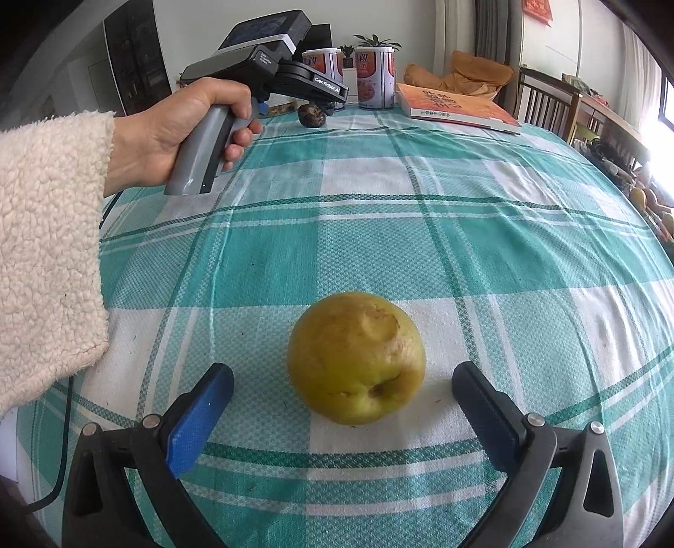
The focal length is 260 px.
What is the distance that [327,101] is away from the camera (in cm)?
21.4

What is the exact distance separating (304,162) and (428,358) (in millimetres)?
220

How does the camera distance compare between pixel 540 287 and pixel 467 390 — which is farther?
pixel 540 287

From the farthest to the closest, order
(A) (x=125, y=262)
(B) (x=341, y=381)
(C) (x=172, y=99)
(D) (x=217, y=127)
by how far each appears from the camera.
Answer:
(A) (x=125, y=262), (D) (x=217, y=127), (C) (x=172, y=99), (B) (x=341, y=381)

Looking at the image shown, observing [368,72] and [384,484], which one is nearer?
[384,484]

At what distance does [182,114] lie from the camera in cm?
11.5

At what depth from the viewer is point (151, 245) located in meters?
0.185

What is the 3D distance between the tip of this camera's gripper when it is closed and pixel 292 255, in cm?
7.3

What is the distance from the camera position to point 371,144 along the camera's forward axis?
260 millimetres

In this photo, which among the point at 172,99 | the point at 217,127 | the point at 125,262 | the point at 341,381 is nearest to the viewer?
the point at 341,381

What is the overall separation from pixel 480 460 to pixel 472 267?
0.110 meters

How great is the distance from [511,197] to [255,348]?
0.240 metres

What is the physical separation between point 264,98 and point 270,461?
0.261 metres

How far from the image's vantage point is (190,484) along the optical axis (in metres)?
0.079

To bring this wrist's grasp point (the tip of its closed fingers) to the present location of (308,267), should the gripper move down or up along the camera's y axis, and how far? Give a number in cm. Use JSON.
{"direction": "up", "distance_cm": 5.0}

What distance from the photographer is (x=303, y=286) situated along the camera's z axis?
14.5 cm

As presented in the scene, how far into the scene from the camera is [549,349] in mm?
107

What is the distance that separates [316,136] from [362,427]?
1.038 ft

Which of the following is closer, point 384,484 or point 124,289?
point 384,484

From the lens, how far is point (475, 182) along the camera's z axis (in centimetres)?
20.3

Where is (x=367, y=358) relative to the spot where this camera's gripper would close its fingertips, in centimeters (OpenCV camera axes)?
(0.6, -1.7, -5.6)

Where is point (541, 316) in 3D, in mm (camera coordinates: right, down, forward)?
(118, 16, 120)

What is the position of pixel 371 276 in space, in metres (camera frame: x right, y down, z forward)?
(0.017, -0.008, 0.146)

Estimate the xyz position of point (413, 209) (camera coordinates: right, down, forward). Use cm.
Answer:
(5.4, -6.0, 18.2)

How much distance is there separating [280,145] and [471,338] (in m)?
0.295

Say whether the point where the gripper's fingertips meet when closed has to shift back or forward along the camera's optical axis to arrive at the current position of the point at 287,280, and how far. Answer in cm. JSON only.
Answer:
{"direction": "forward", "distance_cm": 1.9}

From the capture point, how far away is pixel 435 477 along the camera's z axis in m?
0.081
